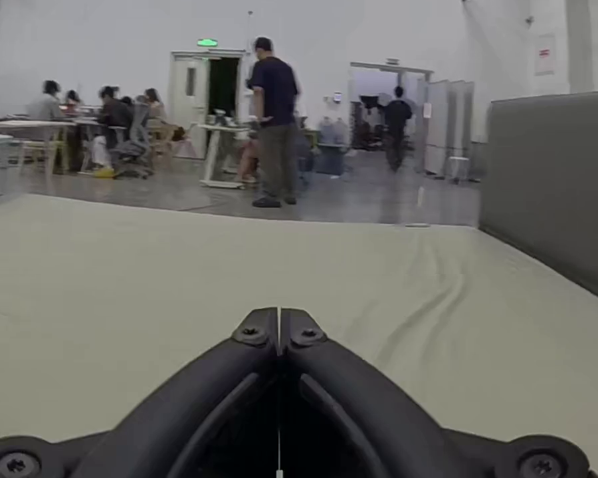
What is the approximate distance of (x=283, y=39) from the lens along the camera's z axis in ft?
21.209

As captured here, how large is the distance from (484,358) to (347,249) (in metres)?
0.608

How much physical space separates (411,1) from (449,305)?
25.048 ft

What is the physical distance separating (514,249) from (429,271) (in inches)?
16.40

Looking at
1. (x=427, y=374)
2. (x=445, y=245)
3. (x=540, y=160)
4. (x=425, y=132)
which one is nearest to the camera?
(x=427, y=374)

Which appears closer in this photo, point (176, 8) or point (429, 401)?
point (429, 401)

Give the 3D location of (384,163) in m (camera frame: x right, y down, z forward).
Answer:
(1.815, -1.548, 7.803)

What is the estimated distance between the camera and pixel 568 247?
0.908m

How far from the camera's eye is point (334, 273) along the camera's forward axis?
980mm

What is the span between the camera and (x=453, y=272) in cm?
99.8

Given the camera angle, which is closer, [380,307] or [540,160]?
[380,307]

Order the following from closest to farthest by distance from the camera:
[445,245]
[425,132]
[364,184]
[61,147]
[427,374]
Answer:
1. [427,374]
2. [445,245]
3. [61,147]
4. [364,184]
5. [425,132]

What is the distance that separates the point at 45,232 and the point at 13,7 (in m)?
8.675

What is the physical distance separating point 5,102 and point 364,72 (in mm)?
7928

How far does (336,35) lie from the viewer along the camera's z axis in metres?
6.511

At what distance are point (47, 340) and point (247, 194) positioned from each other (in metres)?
3.985

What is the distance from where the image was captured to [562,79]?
19.474ft

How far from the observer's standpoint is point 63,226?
3.515ft

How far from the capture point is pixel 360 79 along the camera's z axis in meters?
7.098

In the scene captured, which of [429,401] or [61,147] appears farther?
[61,147]

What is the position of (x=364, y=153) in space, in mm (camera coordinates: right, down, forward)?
(1377, -1752, 7726)

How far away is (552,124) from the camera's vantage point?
943mm

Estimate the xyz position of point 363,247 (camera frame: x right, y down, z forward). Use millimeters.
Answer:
(200, 31, 1184)
